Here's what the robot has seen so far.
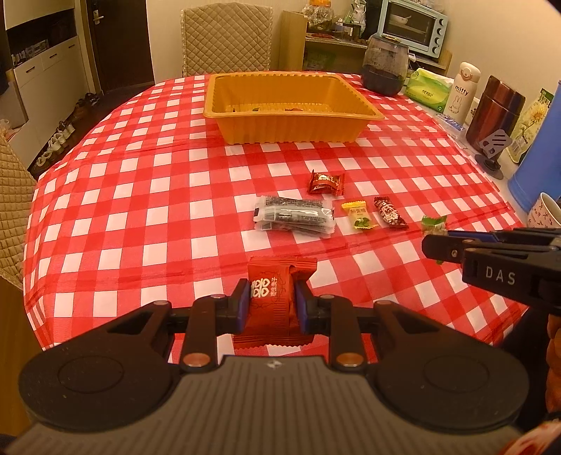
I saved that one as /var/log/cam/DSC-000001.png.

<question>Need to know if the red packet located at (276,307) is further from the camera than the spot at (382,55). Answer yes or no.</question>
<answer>no</answer>
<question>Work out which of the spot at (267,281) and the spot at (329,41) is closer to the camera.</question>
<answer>the spot at (267,281)</answer>
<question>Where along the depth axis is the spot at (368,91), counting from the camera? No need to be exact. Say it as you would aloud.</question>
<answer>six hundred twenty millimetres</answer>
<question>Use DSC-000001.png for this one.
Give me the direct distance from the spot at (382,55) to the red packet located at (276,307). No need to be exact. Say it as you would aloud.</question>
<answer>six hundred eighty-six millimetres</answer>
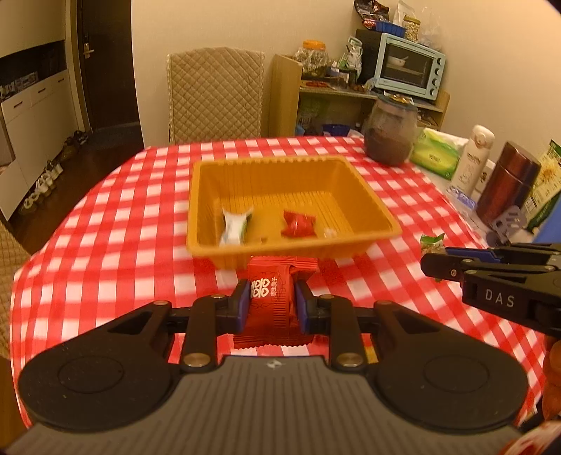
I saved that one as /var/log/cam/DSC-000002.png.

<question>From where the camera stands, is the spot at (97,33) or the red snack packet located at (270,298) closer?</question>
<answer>the red snack packet located at (270,298)</answer>
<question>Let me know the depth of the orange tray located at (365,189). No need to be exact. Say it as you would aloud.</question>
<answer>three hundred ninety-three millimetres</answer>
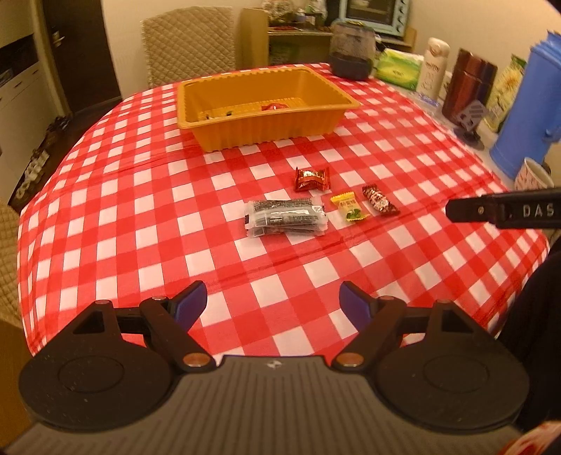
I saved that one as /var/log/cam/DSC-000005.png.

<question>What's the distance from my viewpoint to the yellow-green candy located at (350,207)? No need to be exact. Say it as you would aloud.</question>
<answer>two hundred ninety-six millimetres</answer>
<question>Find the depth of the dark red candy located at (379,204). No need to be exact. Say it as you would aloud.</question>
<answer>three hundred millimetres</answer>
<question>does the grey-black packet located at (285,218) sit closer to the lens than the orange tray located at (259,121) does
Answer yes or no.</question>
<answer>yes</answer>
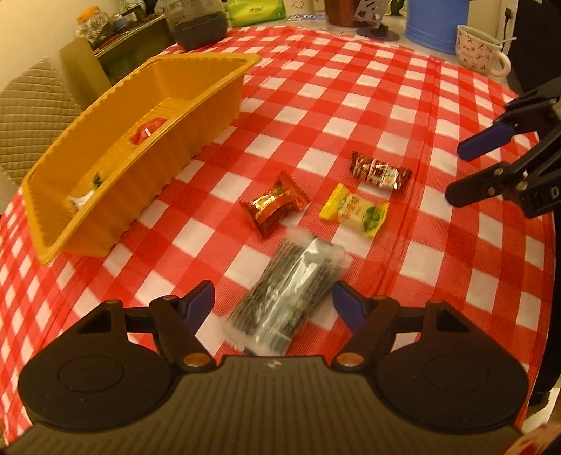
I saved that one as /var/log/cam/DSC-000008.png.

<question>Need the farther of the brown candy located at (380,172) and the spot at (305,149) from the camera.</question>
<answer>the spot at (305,149)</answer>
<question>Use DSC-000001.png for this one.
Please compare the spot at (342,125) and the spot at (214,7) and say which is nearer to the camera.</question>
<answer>the spot at (342,125)</answer>
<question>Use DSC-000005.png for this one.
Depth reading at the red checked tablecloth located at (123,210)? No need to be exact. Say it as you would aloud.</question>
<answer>three hundred four millimetres</answer>
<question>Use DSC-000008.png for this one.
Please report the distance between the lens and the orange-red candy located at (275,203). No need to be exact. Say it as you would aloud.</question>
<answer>one hundred eighty-eight millimetres</answer>
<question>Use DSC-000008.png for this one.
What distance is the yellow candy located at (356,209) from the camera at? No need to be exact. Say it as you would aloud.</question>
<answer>one hundred eighty-one millimetres</answer>
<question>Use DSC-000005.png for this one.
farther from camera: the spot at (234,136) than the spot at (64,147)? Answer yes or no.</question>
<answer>no</answer>
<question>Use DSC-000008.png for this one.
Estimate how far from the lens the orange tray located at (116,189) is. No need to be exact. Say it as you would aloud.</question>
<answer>one hundred seventy-six millimetres</answer>
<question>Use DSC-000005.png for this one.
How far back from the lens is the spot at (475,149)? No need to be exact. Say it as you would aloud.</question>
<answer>four hundred thirty-nine millimetres</answer>
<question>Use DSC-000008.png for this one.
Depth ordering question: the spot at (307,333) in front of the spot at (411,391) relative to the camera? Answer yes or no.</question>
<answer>no</answer>
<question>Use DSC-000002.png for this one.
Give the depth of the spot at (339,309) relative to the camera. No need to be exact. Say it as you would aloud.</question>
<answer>ninety-one millimetres</answer>
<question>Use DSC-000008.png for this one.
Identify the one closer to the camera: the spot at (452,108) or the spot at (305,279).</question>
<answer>the spot at (305,279)</answer>
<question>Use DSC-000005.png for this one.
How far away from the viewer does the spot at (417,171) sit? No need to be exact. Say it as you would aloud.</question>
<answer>three hundred sixty-five millimetres</answer>
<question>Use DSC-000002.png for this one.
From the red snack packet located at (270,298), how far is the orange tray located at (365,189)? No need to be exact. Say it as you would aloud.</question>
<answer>three hundred eleven millimetres</answer>
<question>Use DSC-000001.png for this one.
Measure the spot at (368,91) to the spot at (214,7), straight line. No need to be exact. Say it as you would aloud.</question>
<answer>eight hundred fifty-five millimetres</answer>
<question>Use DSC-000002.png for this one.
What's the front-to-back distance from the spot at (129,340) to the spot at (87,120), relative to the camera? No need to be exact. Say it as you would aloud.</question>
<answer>two thousand three hundred one millimetres</answer>
